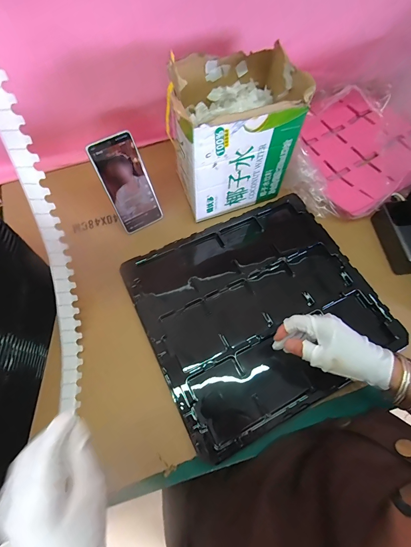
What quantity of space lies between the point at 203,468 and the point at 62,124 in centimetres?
75.7

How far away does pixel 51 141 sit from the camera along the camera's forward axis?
2.255ft

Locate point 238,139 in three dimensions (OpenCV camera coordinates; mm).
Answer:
(48, -197, 428)

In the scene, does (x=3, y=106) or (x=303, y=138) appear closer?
(x=3, y=106)

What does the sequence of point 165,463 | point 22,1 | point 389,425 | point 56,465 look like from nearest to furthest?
1. point 56,465
2. point 389,425
3. point 165,463
4. point 22,1

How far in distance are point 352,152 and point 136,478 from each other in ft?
2.41

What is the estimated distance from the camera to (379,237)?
1.865ft

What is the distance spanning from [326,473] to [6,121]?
0.48 metres

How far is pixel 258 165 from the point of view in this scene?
1.635 feet

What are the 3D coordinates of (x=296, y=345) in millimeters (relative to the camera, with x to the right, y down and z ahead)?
(120, 95, 388)

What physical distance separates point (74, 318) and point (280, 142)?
42.5 centimetres

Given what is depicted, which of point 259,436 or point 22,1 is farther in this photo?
point 22,1

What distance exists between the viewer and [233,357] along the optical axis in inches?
17.74

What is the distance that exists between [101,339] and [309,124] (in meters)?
0.62

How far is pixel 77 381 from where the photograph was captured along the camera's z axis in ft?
1.46

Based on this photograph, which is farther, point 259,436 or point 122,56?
point 122,56

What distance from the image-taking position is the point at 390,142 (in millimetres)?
645

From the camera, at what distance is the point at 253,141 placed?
1.472 feet

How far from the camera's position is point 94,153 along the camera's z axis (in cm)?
46.6

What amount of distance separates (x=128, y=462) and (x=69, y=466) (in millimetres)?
165

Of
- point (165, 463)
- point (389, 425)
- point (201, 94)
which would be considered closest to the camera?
point (389, 425)

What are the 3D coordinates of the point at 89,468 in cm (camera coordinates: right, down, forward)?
(-10.7, 18.0, 27.4)

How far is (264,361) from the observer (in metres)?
0.53
